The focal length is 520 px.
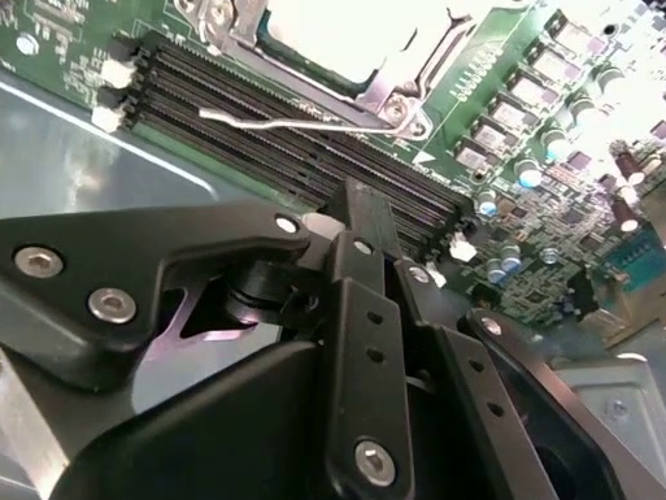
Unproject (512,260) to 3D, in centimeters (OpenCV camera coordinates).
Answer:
(7.7, 0.4, 22.4)

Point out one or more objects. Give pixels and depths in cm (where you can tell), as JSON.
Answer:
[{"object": "thin wire lever", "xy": [294, 124]}, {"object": "cpu", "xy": [342, 14], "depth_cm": 16.6}]

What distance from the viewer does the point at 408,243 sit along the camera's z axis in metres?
0.231

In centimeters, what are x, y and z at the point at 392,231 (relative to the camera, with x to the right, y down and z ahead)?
(1.7, -0.5, 14.6)

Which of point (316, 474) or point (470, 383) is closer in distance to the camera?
point (316, 474)

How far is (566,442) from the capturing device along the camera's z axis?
0.329ft

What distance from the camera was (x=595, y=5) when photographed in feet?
0.532

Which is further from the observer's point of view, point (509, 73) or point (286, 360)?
point (509, 73)

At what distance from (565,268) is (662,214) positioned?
5.0 centimetres

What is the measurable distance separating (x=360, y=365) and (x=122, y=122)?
158mm

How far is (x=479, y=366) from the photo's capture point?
9.8 centimetres

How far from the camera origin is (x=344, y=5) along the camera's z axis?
6.45 inches

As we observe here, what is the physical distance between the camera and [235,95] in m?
0.196

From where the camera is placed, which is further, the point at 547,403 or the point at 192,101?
the point at 192,101

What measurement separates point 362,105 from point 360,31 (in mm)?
27

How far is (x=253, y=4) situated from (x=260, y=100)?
0.037m

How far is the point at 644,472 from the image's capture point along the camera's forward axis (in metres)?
0.095

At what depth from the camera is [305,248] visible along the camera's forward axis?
0.389 feet
